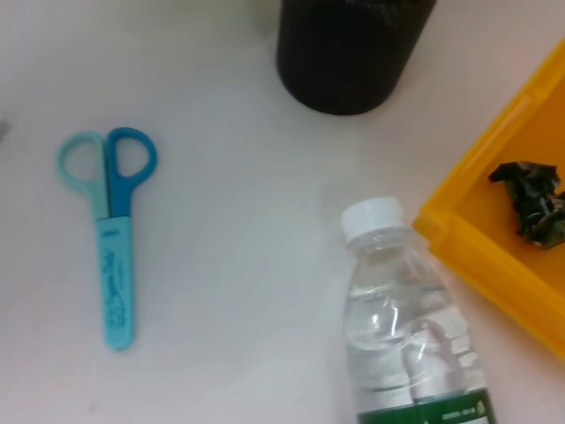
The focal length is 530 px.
Depth reading at the bottle located at x=410, y=336 (cm)? Roughly is fine.
=> 24 centimetres
Work out how far the scissors located at x=116, y=239 is from the camera's viewpoint. In cm, please. Roughly is fine.
=> 28 centimetres
I'd like to know how much farther point x=270, y=71 is than point x=411, y=322 from where the camera is. In cm, please. Roughly is fine.
=> 9 centimetres
Farther one, point x=269, y=399 or point x=420, y=182?
=> point x=420, y=182
